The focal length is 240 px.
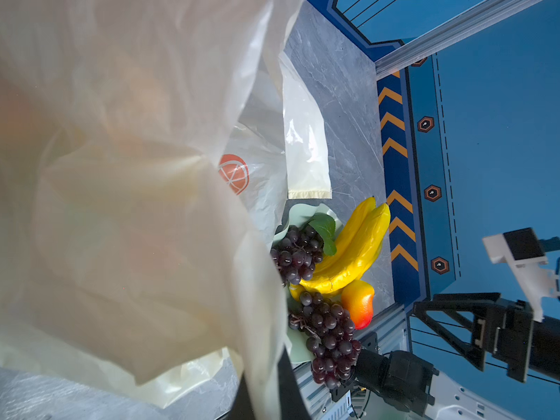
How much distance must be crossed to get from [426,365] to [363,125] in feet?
1.76

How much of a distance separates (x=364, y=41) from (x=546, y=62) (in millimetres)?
413

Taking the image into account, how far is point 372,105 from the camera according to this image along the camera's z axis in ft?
2.40

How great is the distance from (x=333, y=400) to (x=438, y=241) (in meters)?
0.50

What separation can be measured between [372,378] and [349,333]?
0.20 m

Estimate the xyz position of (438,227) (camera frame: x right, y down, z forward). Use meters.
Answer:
(0.458, 0.046, 0.709)

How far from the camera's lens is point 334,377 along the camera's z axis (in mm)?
358

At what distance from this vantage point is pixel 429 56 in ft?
2.37

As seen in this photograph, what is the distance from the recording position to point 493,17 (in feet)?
2.00

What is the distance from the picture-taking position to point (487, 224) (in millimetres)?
635

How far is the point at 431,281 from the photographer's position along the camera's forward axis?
722 millimetres

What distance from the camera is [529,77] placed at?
58.2cm

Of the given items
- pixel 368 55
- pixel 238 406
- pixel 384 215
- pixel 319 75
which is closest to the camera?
pixel 238 406

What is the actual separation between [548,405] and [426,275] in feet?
1.05

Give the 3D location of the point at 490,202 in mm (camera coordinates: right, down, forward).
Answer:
(535, -19, 630)

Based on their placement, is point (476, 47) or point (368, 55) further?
point (368, 55)

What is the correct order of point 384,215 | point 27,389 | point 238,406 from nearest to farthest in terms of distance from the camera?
point 238,406, point 27,389, point 384,215

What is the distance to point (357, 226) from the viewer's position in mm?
399

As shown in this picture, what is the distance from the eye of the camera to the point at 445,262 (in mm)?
699

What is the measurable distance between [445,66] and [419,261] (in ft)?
1.76

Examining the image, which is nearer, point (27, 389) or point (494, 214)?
point (27, 389)

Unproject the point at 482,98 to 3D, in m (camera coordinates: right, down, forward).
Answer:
(0.528, -0.273, 0.640)

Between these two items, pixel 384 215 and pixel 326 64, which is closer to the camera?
pixel 384 215
